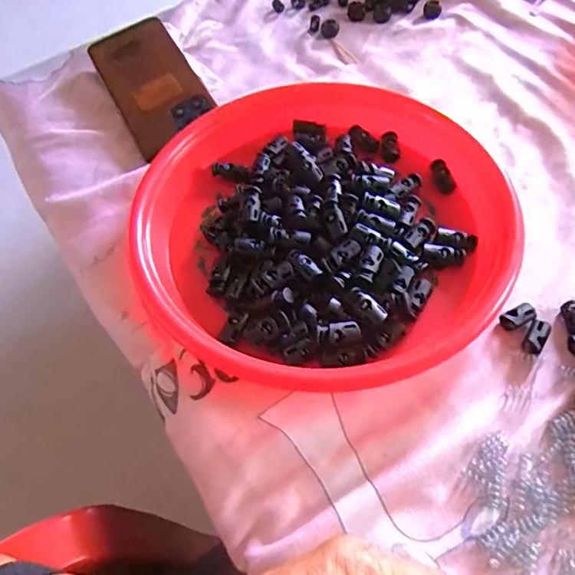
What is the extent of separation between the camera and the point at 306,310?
0.30 meters

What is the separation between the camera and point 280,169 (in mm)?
361

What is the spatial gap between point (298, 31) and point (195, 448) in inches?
15.88

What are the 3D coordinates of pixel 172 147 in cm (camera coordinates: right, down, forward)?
(-8.5, -10.3, 36.0)

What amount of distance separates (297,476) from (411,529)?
0.205 feet

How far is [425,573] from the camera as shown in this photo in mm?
200

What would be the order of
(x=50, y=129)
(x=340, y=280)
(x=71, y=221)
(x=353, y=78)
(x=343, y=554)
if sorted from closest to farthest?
(x=343, y=554), (x=340, y=280), (x=71, y=221), (x=50, y=129), (x=353, y=78)

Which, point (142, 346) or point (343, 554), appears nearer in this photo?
point (343, 554)

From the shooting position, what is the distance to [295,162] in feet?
1.15

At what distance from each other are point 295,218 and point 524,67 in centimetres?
27.3

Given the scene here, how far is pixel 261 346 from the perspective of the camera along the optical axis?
29.0 centimetres

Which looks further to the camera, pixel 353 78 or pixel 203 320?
pixel 353 78

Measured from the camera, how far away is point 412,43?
0.46 meters

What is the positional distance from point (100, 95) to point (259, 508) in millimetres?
358

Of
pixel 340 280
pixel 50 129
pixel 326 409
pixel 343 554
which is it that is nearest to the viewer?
pixel 343 554

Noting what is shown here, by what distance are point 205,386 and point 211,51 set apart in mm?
338

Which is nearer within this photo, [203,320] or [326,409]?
[326,409]

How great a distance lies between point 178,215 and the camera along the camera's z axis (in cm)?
35.5

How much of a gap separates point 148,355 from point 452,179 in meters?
0.25

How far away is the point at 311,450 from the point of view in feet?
0.88

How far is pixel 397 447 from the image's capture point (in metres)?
0.27

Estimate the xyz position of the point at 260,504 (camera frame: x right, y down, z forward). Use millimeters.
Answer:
(-14, 113, 254)

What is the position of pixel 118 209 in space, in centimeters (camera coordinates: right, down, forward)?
(-12.3, -5.7, 35.4)
